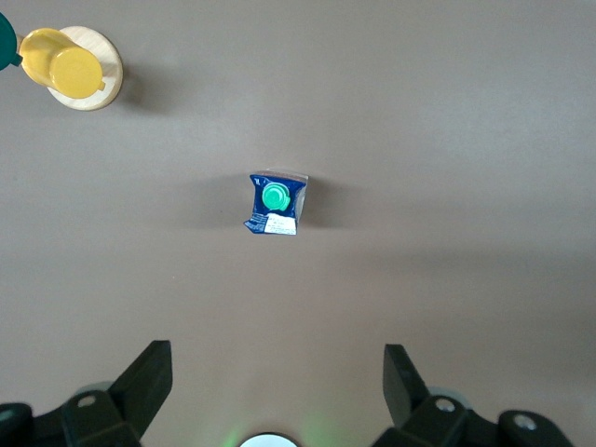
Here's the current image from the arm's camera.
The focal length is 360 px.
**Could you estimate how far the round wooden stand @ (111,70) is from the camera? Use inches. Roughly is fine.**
Approximately 23 in.

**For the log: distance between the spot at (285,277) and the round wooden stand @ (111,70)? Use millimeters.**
Approximately 459 mm.

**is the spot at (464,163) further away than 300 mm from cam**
Yes.

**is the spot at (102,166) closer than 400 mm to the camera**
No.

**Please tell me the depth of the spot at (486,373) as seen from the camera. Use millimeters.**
Approximately 701 mm.

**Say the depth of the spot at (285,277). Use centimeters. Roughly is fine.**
Approximately 67 cm.

